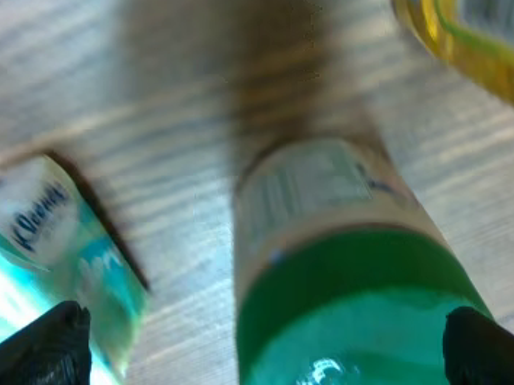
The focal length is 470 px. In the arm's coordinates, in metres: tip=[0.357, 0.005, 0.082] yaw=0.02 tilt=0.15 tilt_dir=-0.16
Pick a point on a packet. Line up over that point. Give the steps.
Packet: at (22, 253)
Where the gripper would land: (248, 146)
Gap right in the picture ≈ -0.065 m
Gap up in the picture ≈ -0.009 m
Picture right, in the arm's axes = (cos(yaw), sin(yaw)) = (cos(0.02), sin(0.02)) = (1.000, 0.020)
Picture up, in the arm's axes = (-sin(yaw), cos(yaw)) = (-0.020, 1.000)
Move = gap right × picture right + gap up × picture up = -0.065 × (1.000, 0.020) + (-0.009) × (-0.020, 1.000) = (-0.065, -0.010) m
New position = tip + move = (0.357, 0.005) + (-0.065, -0.010) = (0.292, -0.005) m
Distance to move = √((-0.065)² + (-0.010)²) = 0.066 m
Lined up already (within 0.02 m)? 0.066 ≥ 0.02, so no
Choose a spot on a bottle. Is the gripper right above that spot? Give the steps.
Bottle: at (352, 282)
Where the gripper would land: (248, 146)
Gap right in the picture ≈ 0.018 m
Gap up in the picture ≈ 0.001 m
Picture right, in the arm's axes = (cos(yaw), sin(yaw)) = (cos(0.02), sin(0.02)) = (1.000, 0.020)
Picture up, in the arm's axes = (-sin(yaw), cos(yaw)) = (-0.020, 1.000)
Move = gap right × picture right + gap up × picture up = 0.018 × (1.000, 0.020) + 0.001 × (-0.020, 1.000) = (0.018, 0.001) m
New position = tip + move = (0.357, 0.005) + (0.018, 0.001) = (0.375, 0.006) m
Distance to move = √(0.018² + 0.001²) = 0.018 m
Lined up (within 0.02 m)? 0.018 < 0.02, so yes
